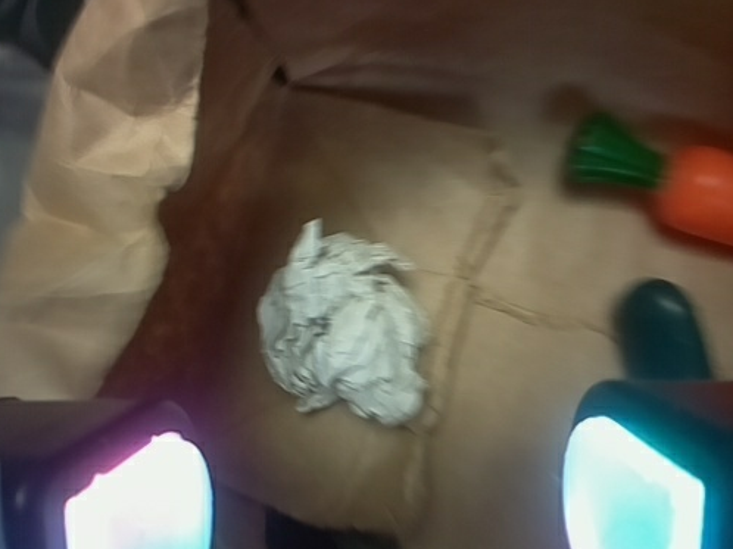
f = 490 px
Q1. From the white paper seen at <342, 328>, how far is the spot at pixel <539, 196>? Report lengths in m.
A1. 0.089 m

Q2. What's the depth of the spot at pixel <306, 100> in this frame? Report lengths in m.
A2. 0.186 m

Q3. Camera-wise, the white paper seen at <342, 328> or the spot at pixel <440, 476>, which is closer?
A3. The white paper seen at <342, 328>

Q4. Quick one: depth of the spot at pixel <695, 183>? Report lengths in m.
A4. 0.147 m

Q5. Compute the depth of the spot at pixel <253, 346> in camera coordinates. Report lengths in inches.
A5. 7.1 in

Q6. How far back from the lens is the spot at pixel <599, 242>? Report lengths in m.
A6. 0.171 m

